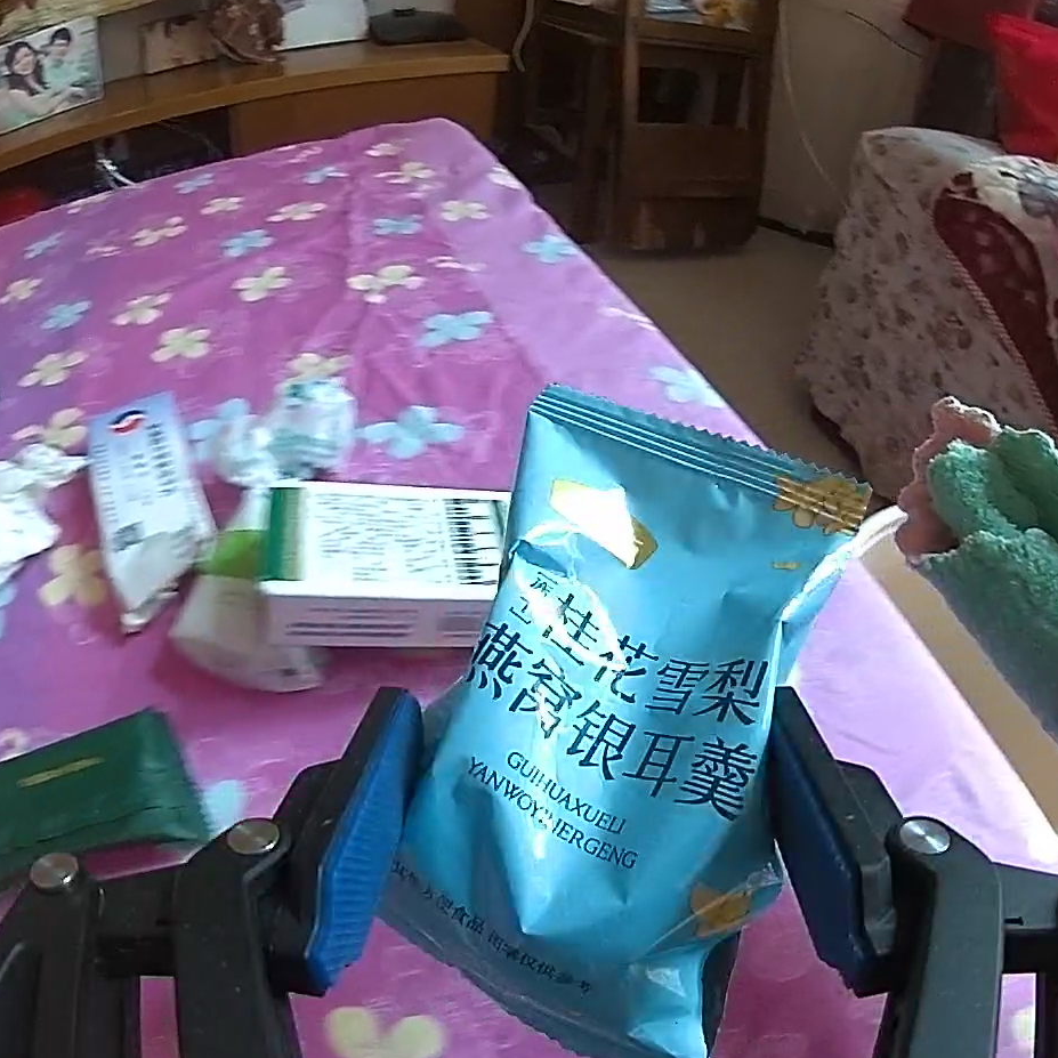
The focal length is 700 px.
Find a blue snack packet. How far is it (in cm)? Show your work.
Location: (628, 721)
Opposite edges: (459, 680), (768, 783)
Size in the image = sqrt((768 - 459)^2 + (783 - 680)^2) = 326 px
True size: about 5.0 cm
Depth = focal length * true size / size in the image = 700 * 5.0 / 326 = 10.7 cm
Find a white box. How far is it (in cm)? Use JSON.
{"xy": [388, 562], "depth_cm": 21.1}
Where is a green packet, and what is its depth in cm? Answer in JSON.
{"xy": [80, 801], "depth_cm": 16.4}
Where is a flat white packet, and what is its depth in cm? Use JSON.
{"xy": [148, 505], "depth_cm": 24.2}
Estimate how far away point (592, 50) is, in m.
1.131
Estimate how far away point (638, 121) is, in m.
1.185
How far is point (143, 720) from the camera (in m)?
0.190
